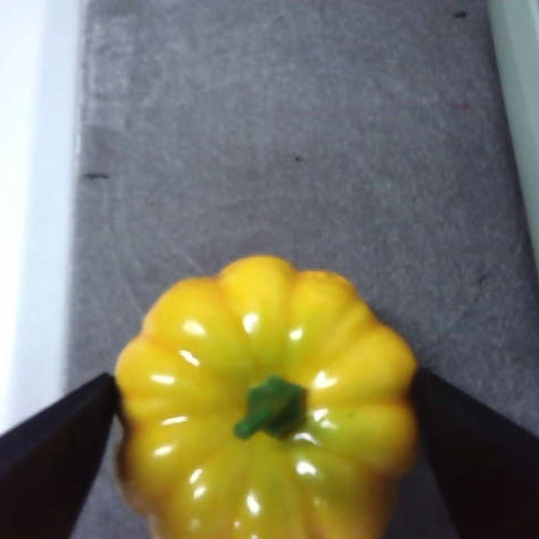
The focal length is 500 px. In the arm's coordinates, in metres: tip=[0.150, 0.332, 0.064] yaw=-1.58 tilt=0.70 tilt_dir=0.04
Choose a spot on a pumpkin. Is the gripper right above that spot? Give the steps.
Pumpkin: pixel (268, 439)
Going straight down, the gripper lands at: (267, 389)
Offset right in the image ≈ 0.001 m
Offset up in the image ≈ -0.012 m
Image right, in the arm's axes = (cos(yaw), sin(yaw)) = (cos(-1.58), sin(-1.58)) = (-0.009, -1.000)
Image up, in the arm's axes = (-sin(yaw), cos(yaw)) = (1.000, -0.009)
Move = offset right · image right + offset up · image up = 0.001 · (-0.009, -1.000) + (-0.012) · (1.000, -0.009) = (-0.012, -0.001) m
Goal = tip + move = (0.150, 0.332) + (-0.012, -0.001) = (0.138, 0.331) m
Length of the move = √((-0.012)² + (-0.001)²) = 0.012 m
Lined up (within 0.02 m)? 0.012 < 0.02, so yes
